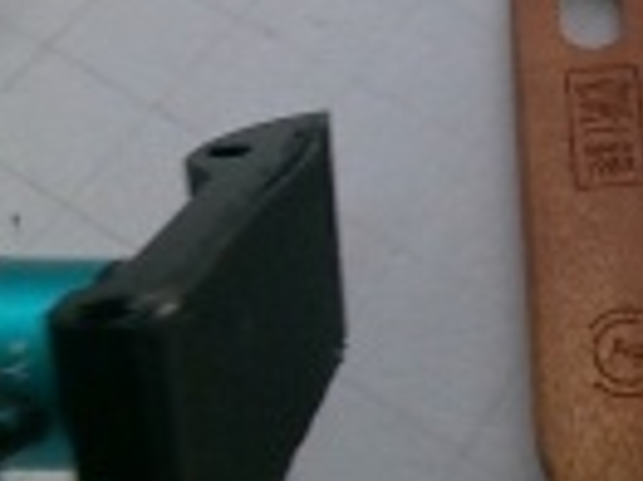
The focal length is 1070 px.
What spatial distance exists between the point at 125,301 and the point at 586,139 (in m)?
0.090

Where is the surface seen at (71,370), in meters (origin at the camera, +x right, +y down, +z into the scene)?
(-0.015, 0.008, 0.076)

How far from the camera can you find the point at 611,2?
0.548 ft

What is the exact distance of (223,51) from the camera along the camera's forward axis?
179mm

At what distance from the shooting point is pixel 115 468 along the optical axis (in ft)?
0.251

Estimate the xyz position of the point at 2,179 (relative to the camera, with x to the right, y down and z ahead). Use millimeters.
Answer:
(-46, -10, 177)

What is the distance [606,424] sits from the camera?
0.132 m

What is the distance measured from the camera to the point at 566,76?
155 mm

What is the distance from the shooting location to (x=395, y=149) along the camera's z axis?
0.539 ft

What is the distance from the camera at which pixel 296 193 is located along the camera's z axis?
97 mm

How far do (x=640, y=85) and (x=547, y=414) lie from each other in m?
0.051

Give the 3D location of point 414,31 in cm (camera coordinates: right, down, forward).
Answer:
(1.5, -3.4, 17.3)

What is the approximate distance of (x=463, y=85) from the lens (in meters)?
0.166

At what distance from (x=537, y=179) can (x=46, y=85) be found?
0.082 meters

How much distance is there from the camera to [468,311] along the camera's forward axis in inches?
5.91
